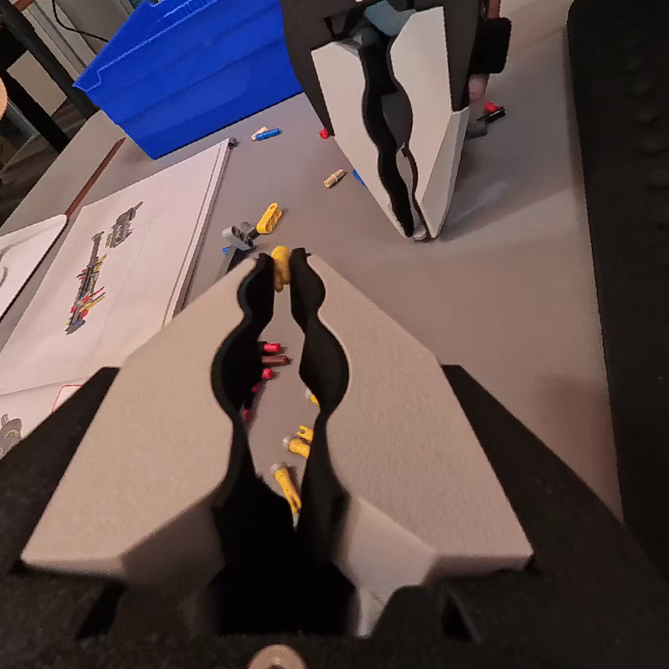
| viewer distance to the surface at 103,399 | 86mm |
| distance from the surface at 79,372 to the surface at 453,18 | 298mm |
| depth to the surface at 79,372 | 336mm |
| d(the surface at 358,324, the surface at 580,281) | 151mm |
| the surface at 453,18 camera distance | 205mm |
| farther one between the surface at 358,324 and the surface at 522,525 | the surface at 358,324 |
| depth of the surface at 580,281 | 224mm |
